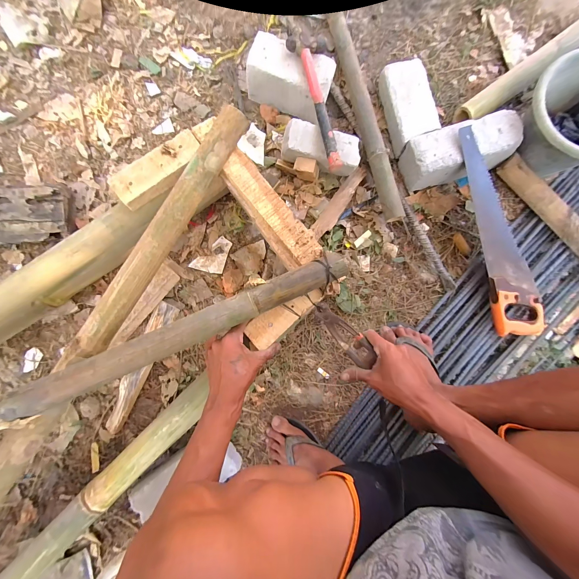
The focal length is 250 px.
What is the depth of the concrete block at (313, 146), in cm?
60.1
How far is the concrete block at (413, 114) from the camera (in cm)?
65.3
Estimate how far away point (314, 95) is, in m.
0.56
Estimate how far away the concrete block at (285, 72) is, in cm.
63.3
